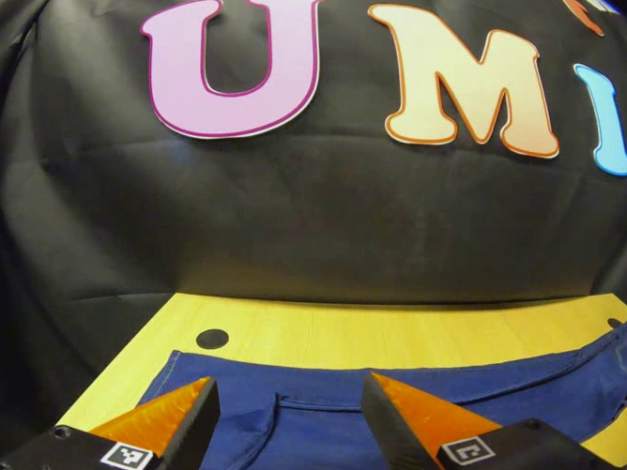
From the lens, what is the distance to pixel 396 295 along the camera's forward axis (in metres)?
0.510

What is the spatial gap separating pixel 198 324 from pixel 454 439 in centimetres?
46.1

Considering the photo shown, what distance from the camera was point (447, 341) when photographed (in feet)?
1.338

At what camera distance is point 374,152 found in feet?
1.291

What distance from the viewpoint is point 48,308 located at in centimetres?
47.5

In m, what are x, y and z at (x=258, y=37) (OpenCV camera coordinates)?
(-0.065, -0.305, 0.316)

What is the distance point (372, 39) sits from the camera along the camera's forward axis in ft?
1.040

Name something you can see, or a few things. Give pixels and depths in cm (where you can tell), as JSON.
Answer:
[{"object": "counter", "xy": [402, 340], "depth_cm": 41.8}, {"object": "jeans", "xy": [459, 401]}]

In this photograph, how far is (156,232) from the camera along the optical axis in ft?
1.497

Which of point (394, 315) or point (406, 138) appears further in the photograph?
point (394, 315)

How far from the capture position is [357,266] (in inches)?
19.06

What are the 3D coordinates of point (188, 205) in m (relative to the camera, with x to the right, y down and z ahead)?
(-0.193, -0.054, 0.436)

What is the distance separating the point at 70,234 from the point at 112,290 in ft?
0.522

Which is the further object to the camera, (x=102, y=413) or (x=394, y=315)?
(x=394, y=315)

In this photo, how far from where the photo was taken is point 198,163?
40.4 cm

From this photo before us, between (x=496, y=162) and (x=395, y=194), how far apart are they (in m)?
0.183

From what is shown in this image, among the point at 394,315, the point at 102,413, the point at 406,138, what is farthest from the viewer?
the point at 394,315

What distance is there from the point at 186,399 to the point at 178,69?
0.434 meters
